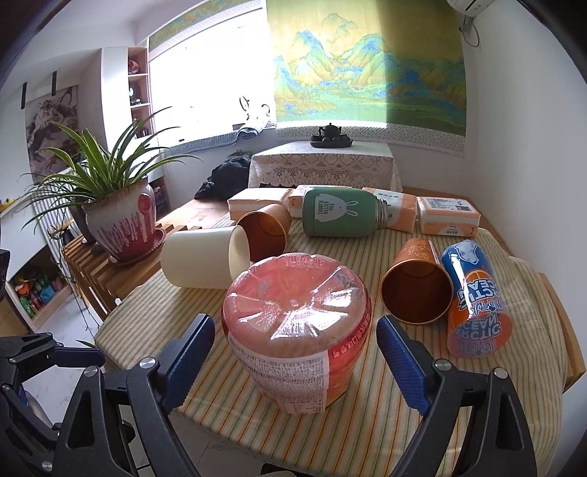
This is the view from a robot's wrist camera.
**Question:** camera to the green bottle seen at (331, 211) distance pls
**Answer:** 31.0 cm

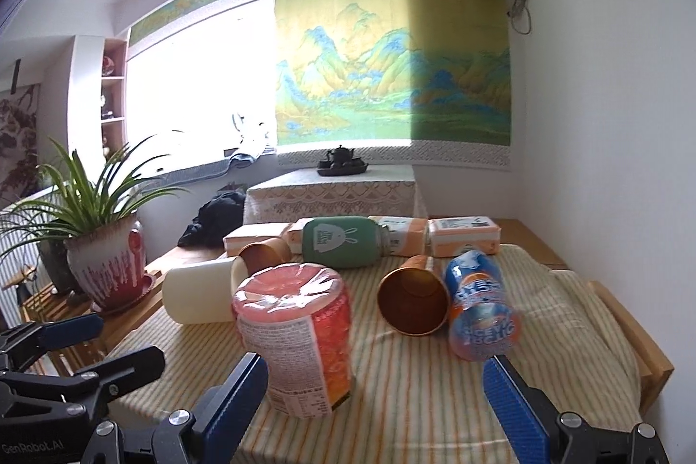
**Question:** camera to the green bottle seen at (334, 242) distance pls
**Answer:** 40.6 cm

